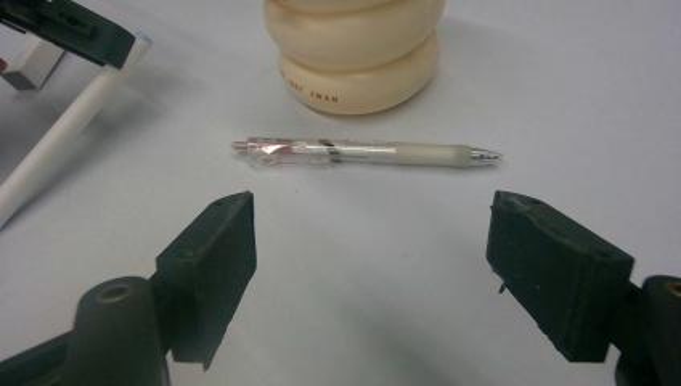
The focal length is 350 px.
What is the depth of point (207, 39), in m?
0.29
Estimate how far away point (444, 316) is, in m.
0.14
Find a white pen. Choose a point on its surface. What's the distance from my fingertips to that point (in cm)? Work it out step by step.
Where the fingertips would meet: at (367, 219), depth: about 11.2 cm
White pen: at (270, 150), depth: about 19.6 cm
Ahead = object depth - fingertip depth = 19.6 - 11.2 = 8.4 cm
Right of the fingertips: about -4.8 cm
Down from the fingertips: about -3.2 cm
Total distance = sqrt(ahead^2 + right^2 + down^2) = sqrt(8.4^2 + (-4.8)^2 + (-3.2)^2) = 10.2 cm
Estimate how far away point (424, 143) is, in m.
0.18
